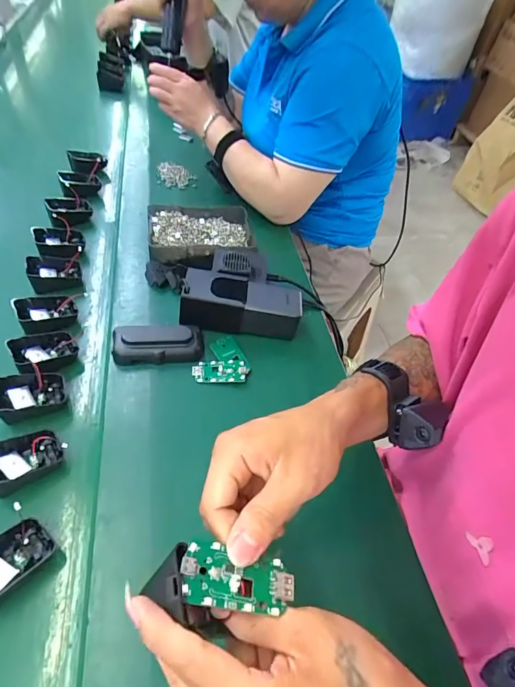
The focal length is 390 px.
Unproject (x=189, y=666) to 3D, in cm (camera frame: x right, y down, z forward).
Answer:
(-3.1, 14.6, 17.5)

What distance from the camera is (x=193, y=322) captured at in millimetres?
516

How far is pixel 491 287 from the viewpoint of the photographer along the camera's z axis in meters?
0.298

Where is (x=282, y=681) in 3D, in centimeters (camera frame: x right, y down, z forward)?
(1.2, 15.7, 18.0)

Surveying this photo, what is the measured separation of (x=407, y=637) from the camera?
41.2 cm

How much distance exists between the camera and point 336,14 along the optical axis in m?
0.624

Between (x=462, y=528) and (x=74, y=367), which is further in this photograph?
(x=74, y=367)

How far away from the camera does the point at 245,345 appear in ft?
1.681

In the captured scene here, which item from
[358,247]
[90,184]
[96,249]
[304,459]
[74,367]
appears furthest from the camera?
[358,247]

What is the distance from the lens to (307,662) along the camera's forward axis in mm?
195

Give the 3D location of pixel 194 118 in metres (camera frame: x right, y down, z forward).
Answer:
(-0.120, -0.425, 0.732)

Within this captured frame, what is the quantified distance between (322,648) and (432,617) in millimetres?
302

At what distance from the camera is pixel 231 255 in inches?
21.59

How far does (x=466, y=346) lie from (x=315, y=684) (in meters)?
0.259

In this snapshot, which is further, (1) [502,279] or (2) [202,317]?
(2) [202,317]

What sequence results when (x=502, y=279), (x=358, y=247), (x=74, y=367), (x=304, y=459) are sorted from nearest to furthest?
(x=304, y=459) < (x=502, y=279) < (x=74, y=367) < (x=358, y=247)

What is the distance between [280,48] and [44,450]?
0.740 metres

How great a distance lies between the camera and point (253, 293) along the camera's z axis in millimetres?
501

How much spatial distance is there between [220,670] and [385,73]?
0.762 meters

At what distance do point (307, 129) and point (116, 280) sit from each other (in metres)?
0.389

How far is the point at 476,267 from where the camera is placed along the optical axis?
1.062ft

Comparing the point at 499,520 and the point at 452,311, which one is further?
the point at 452,311

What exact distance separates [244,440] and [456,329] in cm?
21.8
